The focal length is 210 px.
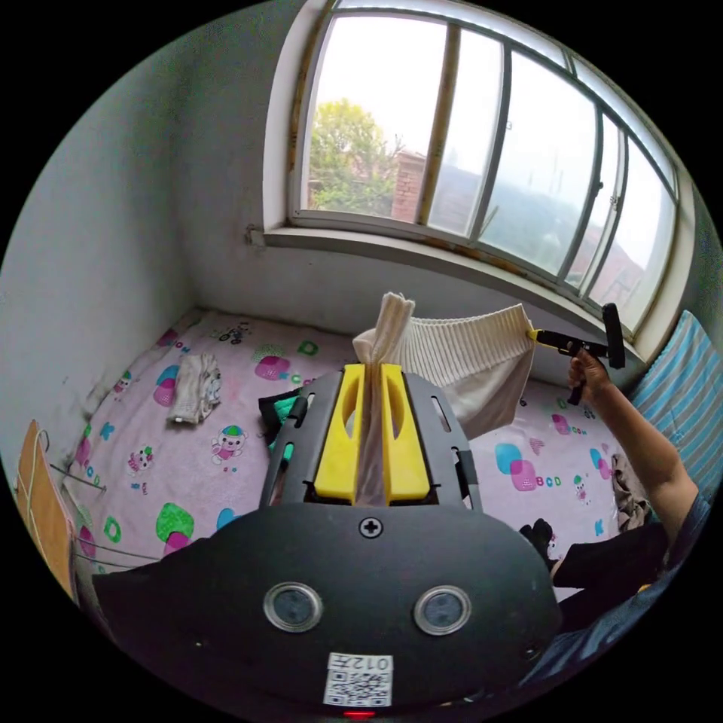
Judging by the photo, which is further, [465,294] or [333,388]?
[465,294]

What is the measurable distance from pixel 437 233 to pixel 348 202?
15.82 inches

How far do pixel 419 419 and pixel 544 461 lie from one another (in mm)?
985

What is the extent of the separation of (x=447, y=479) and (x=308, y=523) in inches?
1.85

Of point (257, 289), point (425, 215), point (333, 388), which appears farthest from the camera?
point (257, 289)

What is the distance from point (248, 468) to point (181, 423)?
12.38 inches

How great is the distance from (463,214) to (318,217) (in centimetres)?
62.6

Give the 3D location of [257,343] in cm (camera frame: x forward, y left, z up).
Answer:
(86.8, 48.1, 10.7)

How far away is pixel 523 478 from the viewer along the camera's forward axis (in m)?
0.585

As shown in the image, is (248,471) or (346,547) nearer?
(346,547)

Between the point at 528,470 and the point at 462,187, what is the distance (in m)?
1.156

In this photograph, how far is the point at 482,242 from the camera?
0.732m

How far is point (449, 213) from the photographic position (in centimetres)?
70.6

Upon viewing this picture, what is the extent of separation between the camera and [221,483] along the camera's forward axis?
0.454 metres

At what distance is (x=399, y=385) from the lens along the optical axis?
10.4 cm

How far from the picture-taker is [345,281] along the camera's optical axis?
78.8cm

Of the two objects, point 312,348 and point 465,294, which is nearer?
point 465,294

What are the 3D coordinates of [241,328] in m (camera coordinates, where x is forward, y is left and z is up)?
(0.926, 0.614, 0.192)

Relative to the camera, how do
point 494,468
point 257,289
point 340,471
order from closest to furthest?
point 340,471 < point 494,468 < point 257,289

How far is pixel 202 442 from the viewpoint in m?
0.522

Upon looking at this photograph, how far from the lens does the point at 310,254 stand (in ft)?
2.381

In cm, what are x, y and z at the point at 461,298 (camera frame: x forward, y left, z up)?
(75.1, -37.5, 27.0)

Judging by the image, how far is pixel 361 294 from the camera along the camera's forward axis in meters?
0.819
